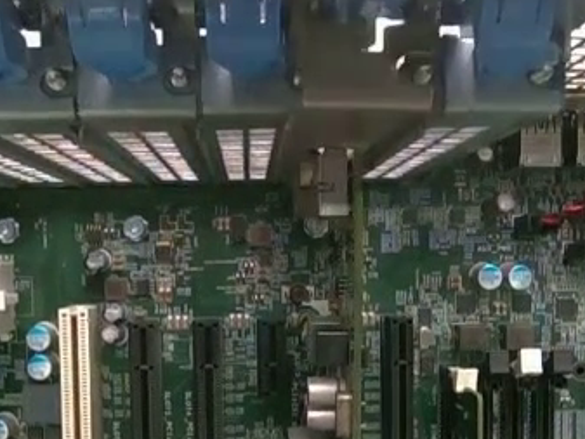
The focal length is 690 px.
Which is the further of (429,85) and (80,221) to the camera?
(80,221)

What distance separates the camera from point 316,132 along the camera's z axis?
0.450 feet

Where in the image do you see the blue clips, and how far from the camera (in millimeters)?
[235, 37], 104 millimeters

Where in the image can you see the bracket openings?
(235, 150)

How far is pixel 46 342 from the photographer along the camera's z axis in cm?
21.0

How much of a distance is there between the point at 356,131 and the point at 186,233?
100mm

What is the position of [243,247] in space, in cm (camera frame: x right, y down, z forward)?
(-1.6, 0.9, 22.4)

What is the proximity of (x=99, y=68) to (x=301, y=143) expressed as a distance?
0.172 ft

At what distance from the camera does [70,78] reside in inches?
4.48

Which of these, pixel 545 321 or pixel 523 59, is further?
pixel 545 321

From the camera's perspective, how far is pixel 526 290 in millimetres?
228

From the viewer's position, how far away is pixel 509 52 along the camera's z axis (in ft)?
0.36

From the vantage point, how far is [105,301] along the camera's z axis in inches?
8.64

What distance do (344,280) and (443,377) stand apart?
4.6 cm

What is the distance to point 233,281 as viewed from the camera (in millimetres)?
223

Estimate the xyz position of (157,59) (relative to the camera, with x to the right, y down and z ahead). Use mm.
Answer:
(-22, -25, 111)

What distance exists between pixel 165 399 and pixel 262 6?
152 mm

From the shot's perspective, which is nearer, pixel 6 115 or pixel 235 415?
pixel 6 115

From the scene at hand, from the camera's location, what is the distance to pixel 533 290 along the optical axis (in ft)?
0.75
